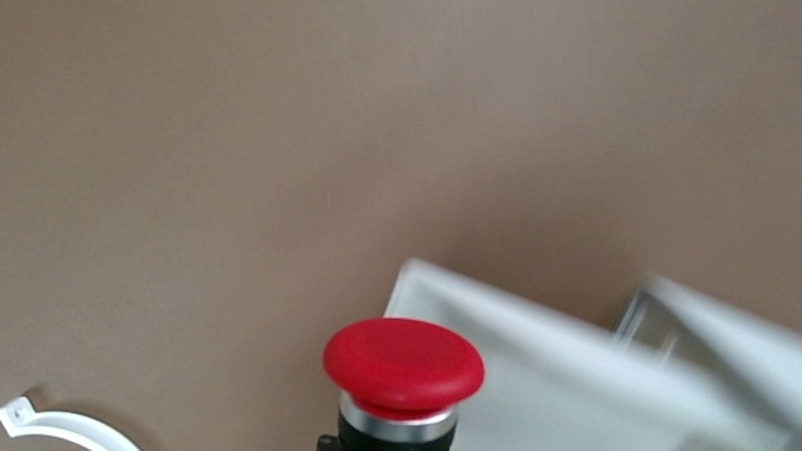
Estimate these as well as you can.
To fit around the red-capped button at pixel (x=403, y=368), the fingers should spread 0.037 metres.
